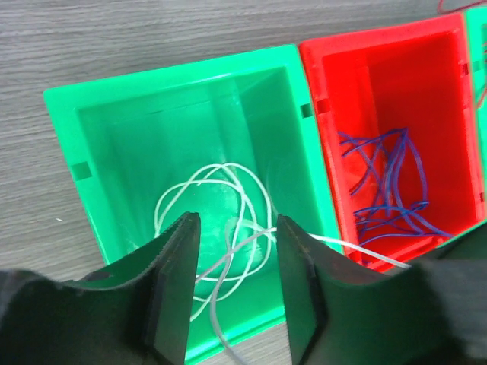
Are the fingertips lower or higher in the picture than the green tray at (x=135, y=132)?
Lower
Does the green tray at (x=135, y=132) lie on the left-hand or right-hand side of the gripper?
Left
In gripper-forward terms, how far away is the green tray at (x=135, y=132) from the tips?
73 millimeters
